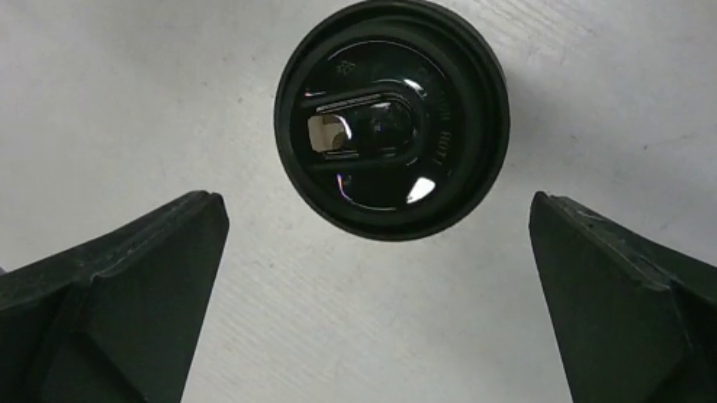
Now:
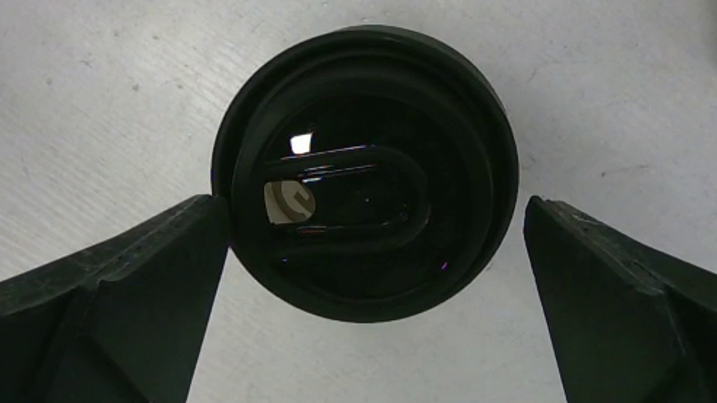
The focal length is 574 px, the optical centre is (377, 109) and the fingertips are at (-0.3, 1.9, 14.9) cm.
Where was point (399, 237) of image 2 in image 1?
[403, 157]
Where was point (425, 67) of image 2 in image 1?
[429, 25]
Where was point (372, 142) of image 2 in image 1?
[381, 79]
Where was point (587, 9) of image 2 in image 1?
out of view
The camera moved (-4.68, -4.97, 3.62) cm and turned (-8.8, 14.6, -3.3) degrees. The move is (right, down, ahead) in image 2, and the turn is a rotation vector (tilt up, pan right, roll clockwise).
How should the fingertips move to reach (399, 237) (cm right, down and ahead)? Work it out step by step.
In image 1: (403, 157)
Lens distortion: small
Corrected for the turn = (403, 157) rotated by (8.8, -14.6, 3.3) degrees = (254, 65)
Disparity in y = 65 - 237 = -172 px
Pixels from centre = 65 - 109 = -44 px
Depth = (focal length · move down - pixels from centre · move ahead) / disparity = (574 · (-4.97) - (-44) · 3.62) / (-172) = (-2852.78 - (-159.28)) / (-172) = -2693.5 / (-172) = 15.7 cm
Right of the camera = (x - centre x) · depth / focal length = (399 - 377) · 15.7 / 574 = 0.6 cm
Down from the camera = (y - centre y) · depth / focal length = (237 - 109) · 15.7 / 574 = 3.5 cm
From the fingertips = (right, down, depth) - fingertips = (0.6, 3.5, 15.7) - (-0.3, 1.9, 14.9) = (0.9, 1.6, 0.8) cm
Would closing now pinch that exact spot? maybe
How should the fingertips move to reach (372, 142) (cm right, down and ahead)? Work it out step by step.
In image 1: (381, 79)
Lens distortion: small
Corrected for the turn = (381, 79) rotated by (8.8, -14.6, 3.3) degrees = (235, -18)
Disparity in y = -18 - 142 = -160 px
Pixels from centre = -18 - 109 = -127 px
Depth = (focal length · move down - pixels from centre · move ahead) / disparity = (574 · (-4.97) - (-127) · 3.62) / (-160) = (-2852.78 - (-459.74)) / (-160) = -2393.04 / (-160) = 15.0 cm
Right of the camera = (x - centre x) · depth / focal length = (372 - 377) · 15.0 / 574 = -0.1 cm
Down from the camera = (y - centre y) · depth / focal length = (142 - 109) · 15.0 / 574 = 0.9 cm
From the fingertips = (right, down, depth) - fingertips = (-0.1, 0.9, 15.0) - (-0.3, 1.9, 14.9) = (0.2, -1.0, 0.1) cm
Would closing now pinch that exact spot? maybe
